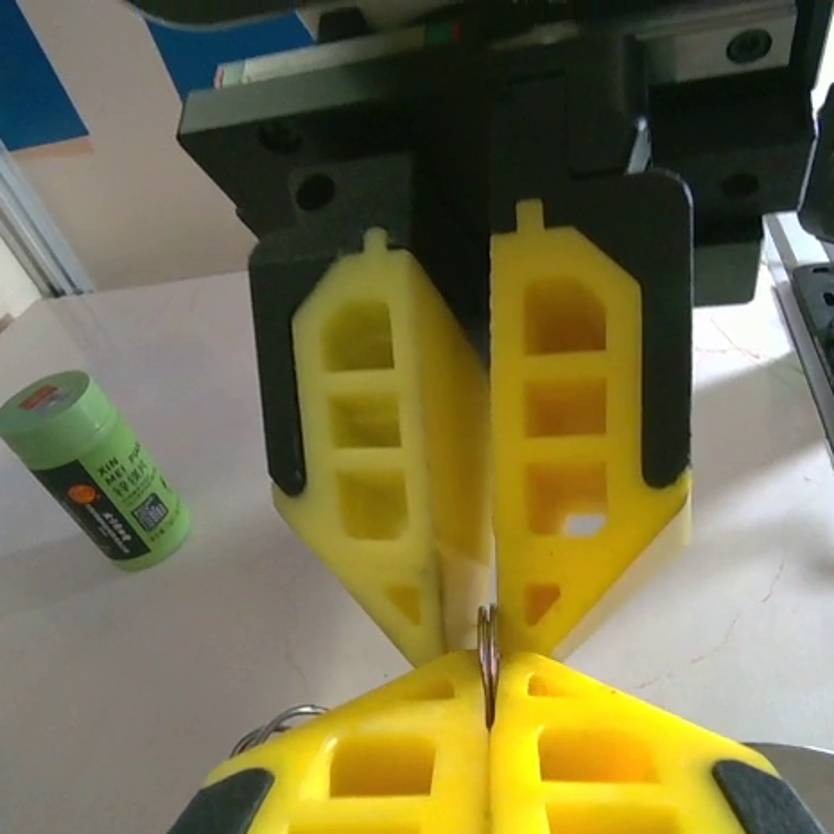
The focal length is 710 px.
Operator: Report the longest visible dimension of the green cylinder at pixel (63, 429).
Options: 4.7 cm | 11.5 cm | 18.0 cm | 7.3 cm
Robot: 11.5 cm
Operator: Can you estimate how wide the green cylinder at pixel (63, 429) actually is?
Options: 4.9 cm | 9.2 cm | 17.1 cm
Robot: 4.9 cm
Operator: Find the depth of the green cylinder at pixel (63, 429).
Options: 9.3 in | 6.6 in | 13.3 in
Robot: 13.3 in
